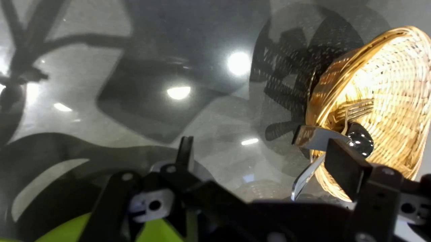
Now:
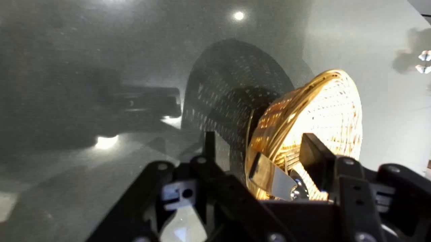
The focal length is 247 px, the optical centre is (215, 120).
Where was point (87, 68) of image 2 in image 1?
[180, 44]
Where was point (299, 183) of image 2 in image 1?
[362, 135]
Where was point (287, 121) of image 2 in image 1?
[343, 79]
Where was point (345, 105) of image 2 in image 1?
[419, 59]
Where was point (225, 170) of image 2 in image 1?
[287, 121]
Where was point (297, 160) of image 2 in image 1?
[362, 114]
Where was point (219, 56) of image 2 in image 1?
[283, 21]
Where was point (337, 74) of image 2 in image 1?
[403, 32]
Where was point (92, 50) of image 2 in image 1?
[183, 31]
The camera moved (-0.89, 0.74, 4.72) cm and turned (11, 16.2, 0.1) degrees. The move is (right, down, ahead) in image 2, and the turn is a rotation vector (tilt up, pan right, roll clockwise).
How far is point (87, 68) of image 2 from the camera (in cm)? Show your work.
Same point in image 1: (180, 44)
Lens distortion: small
Without the rotation = (180, 44) rotated by (-11, -16.2, -0.1) degrees = (107, 90)
Parallax in y = 90 - 68 = 22 px
Pixels from centre = 90 - 120 = -30 px
Depth = (focal length × move down - pixels from centre × move ahead) / parallax = (247 × 0.74 - (-30) × 4.72) / 22 = (182.78 - (-141.6)) / 22 = 324.38 / 22 = 14.7 cm
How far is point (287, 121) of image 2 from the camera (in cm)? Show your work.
Same point in image 1: (343, 79)
Lens distortion: small
Without the rotation = (343, 79) rotated by (-11, -16.2, -0.1) degrees = (263, 129)
Parallax in x = 263 - 287 = -24 px
Pixels from centre = 263 - 215 = 48 px
Depth = (focal length × move right - pixels from centre × move ahead) / parallax = (247 × (-0.89) - 48 × 4.72) / (-24) = (-219.83 - 226.56) / (-24) = -446.39 / (-24) = 18.6 cm
